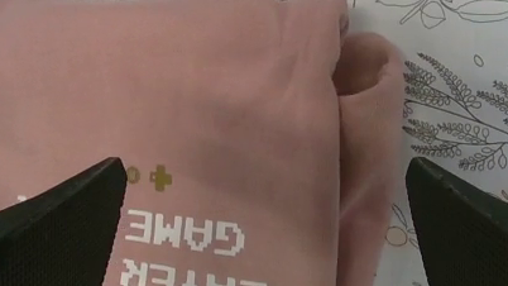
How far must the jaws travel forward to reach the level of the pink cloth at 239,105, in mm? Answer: 38 millimetres.
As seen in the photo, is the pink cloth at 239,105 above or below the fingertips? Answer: Above.
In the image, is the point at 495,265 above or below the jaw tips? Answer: Below.
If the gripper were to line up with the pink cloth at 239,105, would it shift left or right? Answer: Left.
